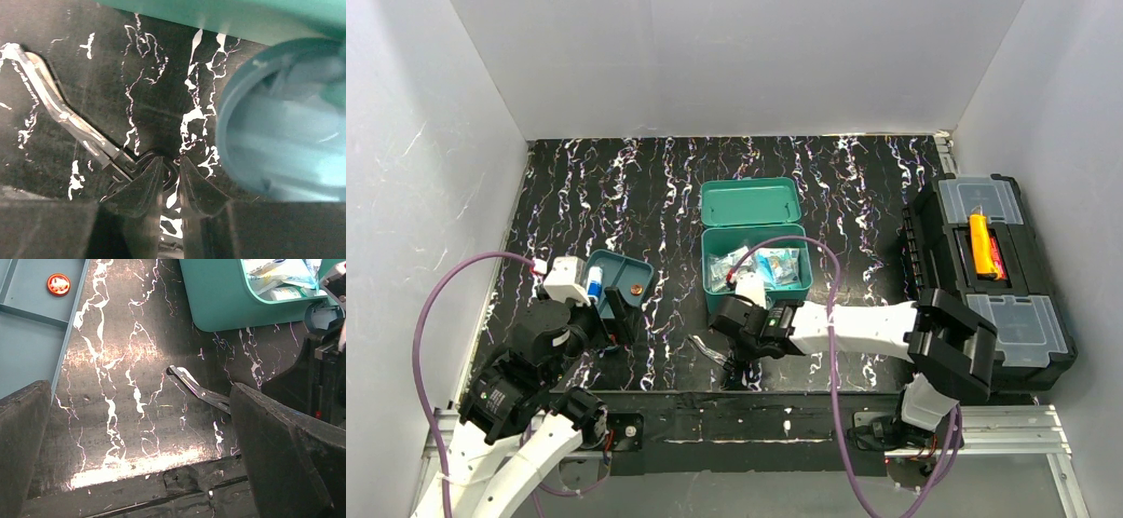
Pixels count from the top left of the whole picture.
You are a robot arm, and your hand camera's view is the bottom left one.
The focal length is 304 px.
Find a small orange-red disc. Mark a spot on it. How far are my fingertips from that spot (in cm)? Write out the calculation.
Where the fingertips would meet: pixel (138, 389), depth: about 14.9 cm
Small orange-red disc: pixel (58, 284), depth: about 34.6 cm
Ahead = object depth - fingertip depth = 34.6 - 14.9 = 19.7 cm
Right of the fingertips: about -9.5 cm
Down from the fingertips: about -9.6 cm
Straight-line distance = sqrt(ahead^2 + right^2 + down^2) = sqrt(19.7^2 + (-9.5)^2 + (-9.6)^2) = 23.9 cm
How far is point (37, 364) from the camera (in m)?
0.33
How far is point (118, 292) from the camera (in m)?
0.37
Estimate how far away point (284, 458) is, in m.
0.09
